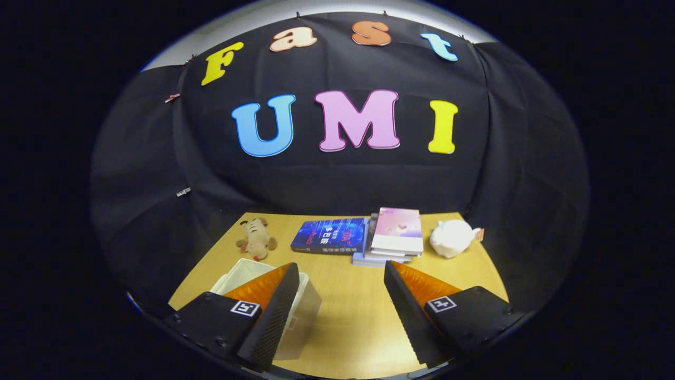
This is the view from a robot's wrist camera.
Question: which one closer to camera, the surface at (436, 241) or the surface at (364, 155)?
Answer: Pretty sure it's the surface at (436, 241).

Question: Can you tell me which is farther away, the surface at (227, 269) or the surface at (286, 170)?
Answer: It's the surface at (286, 170).

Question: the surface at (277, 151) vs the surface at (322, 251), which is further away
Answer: The surface at (277, 151) is more distant.

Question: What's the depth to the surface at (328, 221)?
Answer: It's about 28.1 inches away.

